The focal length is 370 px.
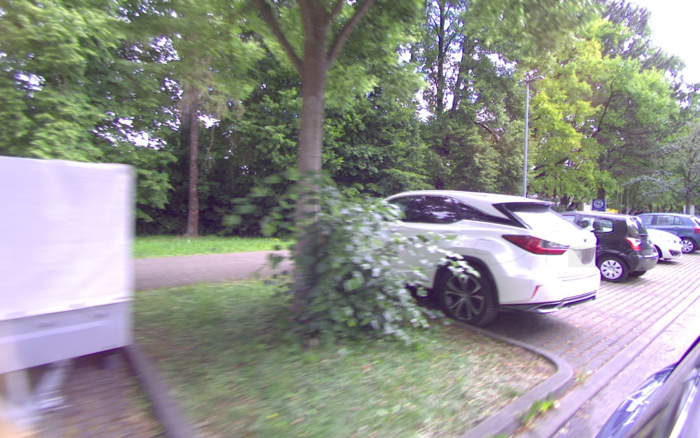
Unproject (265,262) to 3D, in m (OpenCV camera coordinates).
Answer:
(-1.06, 0.53, 4.58)

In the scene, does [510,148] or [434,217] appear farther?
[510,148]

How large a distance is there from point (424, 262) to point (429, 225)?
50 centimetres

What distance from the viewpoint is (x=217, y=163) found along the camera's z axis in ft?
53.0

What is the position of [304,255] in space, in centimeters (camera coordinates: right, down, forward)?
(-50, 39, 405)

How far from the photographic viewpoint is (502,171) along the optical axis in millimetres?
17892

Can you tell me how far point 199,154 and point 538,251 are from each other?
13.6 m

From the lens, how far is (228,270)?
6.87m

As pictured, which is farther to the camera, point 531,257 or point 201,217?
point 201,217

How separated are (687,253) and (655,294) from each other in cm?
954

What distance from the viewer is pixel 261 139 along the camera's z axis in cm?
1451

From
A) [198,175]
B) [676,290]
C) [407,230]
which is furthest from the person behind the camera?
[198,175]

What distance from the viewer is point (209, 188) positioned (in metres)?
14.9

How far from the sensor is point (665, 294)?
693cm

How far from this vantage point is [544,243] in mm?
4146

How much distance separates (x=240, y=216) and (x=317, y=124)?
155cm

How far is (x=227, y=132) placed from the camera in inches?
586

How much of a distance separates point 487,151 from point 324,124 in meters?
15.5

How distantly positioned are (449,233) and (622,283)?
219 inches

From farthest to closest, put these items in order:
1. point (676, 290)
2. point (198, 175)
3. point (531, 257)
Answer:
point (198, 175) → point (676, 290) → point (531, 257)

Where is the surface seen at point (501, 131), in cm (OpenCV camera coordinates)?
(796, -441, 1943)

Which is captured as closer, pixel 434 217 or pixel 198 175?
pixel 434 217

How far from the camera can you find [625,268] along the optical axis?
7905mm
